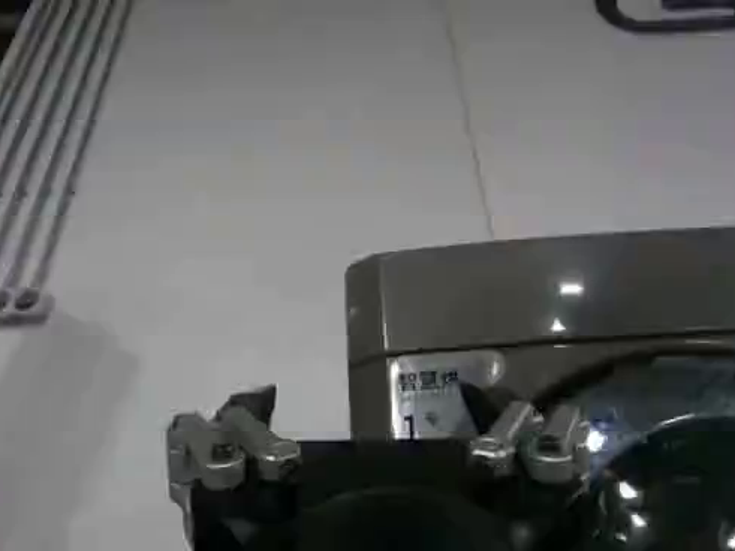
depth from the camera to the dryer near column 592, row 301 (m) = 0.56
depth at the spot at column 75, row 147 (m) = 1.99
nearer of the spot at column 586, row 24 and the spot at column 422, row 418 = spot at column 422, row 418
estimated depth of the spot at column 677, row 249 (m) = 0.58
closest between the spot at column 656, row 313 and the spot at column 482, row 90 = spot at column 656, row 313
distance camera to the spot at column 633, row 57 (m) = 2.05
